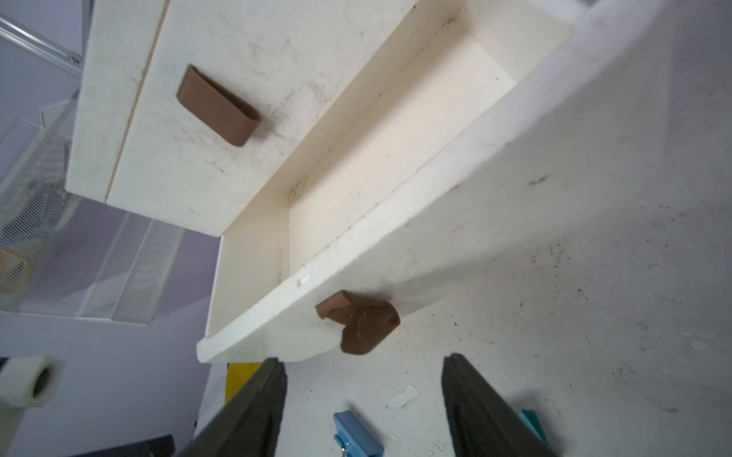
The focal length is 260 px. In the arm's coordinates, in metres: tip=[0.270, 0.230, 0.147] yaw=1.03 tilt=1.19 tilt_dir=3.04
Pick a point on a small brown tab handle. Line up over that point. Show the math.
Small brown tab handle: at (214, 105)
Spot straight below the gripper: (505, 379)
Error right in the image ≈ -0.036 m
Error up in the image ≈ 0.110 m
Image right, in the arm's axes = (cos(yaw), sin(yaw)) = (cos(1.03), sin(1.03)) = (0.515, 0.857)
Image up, in the arm's axes = (-sin(yaw), cos(yaw)) = (-0.857, 0.515)
Move = error right × image right + error up × image up = -0.036 × (0.515, 0.857) + 0.110 × (-0.857, 0.515) = (-0.113, 0.026) m
Goal = tip + move = (0.270, 0.230) + (-0.113, 0.026) = (0.157, 0.256) m
Distance to move = √((-0.113)² + 0.026²) = 0.116 m
Lined up before the move (within 0.02 m)? 0.116 ≥ 0.02, so no
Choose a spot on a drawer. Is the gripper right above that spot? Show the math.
Drawer: at (494, 129)
Spot straight below the gripper: (505, 379)
Error right in the image ≈ 0.069 m (measured in the arm's xy plane; from this camera angle, the point appears left of the landing spot)
Error up in the image ≈ 0.047 m
Image right, in the arm's axes = (cos(yaw), sin(yaw)) = (cos(1.03), sin(1.03)) = (0.515, 0.857)
Image up, in the arm's axes = (-sin(yaw), cos(yaw)) = (-0.857, 0.515)
Move = error right × image right + error up × image up = 0.069 × (0.515, 0.857) + 0.047 × (-0.857, 0.515) = (-0.005, 0.083) m
Goal = tip + move = (0.270, 0.230) + (-0.005, 0.083) = (0.265, 0.313) m
Distance to move = √((-0.005)² + 0.083²) = 0.083 m
Lined up (within 0.02 m)? 0.083 ≥ 0.02, so no
